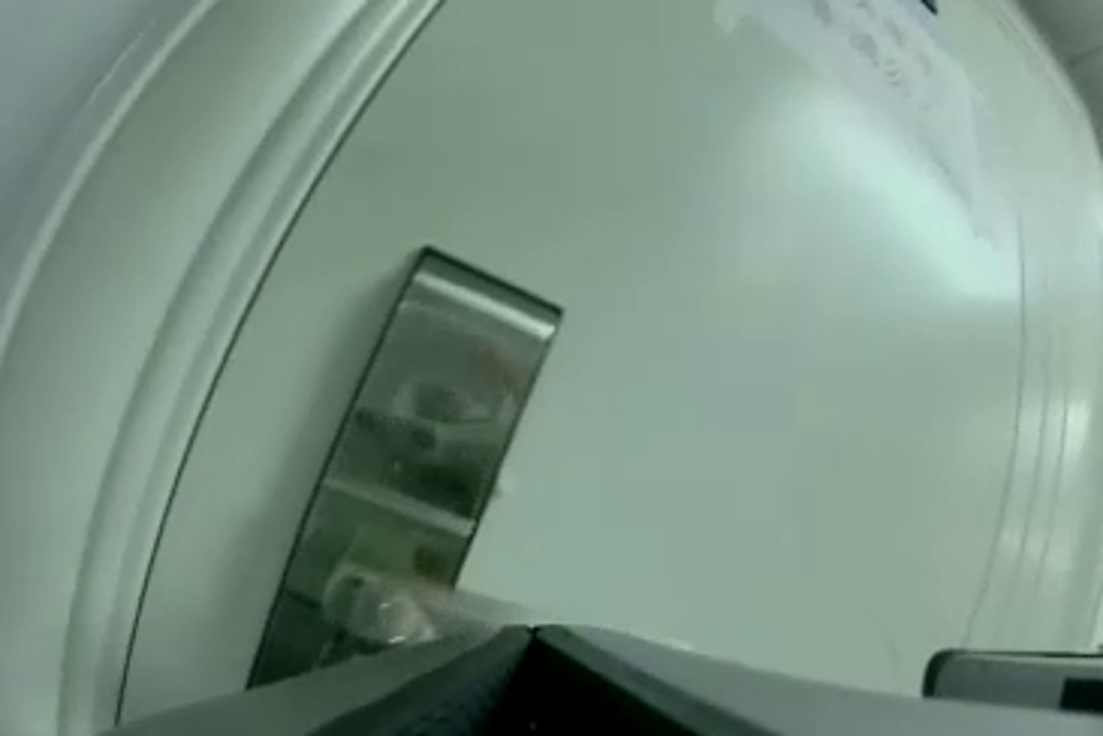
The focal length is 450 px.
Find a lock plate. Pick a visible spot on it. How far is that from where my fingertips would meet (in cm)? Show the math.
Where the fingertips would meet: at (541, 595), depth ≈ 11.0 cm
Lock plate: at (417, 456), depth ≈ 18.2 cm
Forward = object depth - fingertip depth = 18.2 - 11.0 = 7.2 cm
Right of the fingertips ≈ -4.6 cm
Down from the fingertips ≈ -2.5 cm
Total distance = √(forward² + right² + down²) = √(7.2² + (-4.6)² + (-2.5)²) = 8.9 cm
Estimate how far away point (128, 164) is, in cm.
14.7
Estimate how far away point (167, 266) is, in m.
0.161
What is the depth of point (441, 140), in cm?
19.8
